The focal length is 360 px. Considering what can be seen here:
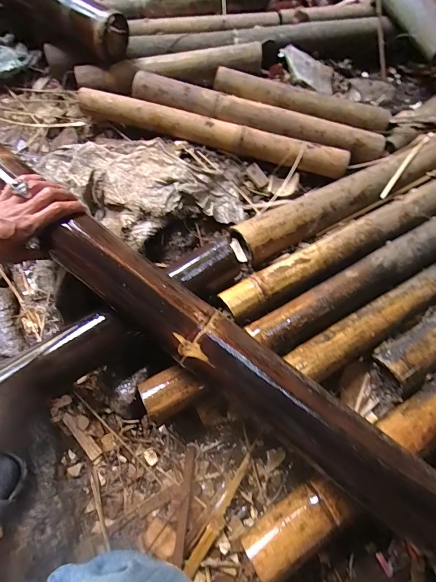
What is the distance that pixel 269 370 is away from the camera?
452mm

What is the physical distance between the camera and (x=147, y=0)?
0.896 metres

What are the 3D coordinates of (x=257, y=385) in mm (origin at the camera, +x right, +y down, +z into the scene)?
(49, 119, 452)

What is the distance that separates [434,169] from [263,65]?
0.456 m

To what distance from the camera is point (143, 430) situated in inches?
23.06

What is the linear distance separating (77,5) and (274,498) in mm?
985

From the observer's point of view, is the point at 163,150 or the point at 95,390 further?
the point at 163,150

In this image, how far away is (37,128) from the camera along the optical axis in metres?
0.798

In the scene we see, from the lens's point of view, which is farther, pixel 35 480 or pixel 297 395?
pixel 35 480

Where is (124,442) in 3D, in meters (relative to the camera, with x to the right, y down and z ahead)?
(-0.151, 0.243, 0.579)

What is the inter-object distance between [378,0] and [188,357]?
95.0 centimetres

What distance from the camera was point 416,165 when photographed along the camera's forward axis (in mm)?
722

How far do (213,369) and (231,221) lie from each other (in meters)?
0.338

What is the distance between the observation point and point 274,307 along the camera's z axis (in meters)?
0.610

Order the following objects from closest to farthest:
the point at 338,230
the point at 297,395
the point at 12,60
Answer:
1. the point at 297,395
2. the point at 338,230
3. the point at 12,60

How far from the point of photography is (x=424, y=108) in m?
0.817

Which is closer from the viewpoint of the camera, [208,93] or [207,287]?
[207,287]

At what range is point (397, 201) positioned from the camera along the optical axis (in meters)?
0.698

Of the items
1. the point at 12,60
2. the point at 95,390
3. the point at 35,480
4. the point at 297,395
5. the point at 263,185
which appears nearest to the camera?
the point at 297,395

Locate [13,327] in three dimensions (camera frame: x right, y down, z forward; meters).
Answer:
(-0.355, 0.064, 0.626)

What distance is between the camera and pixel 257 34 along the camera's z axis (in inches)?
32.71

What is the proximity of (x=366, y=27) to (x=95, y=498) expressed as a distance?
1.131 m

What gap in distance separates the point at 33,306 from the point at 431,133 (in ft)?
2.892
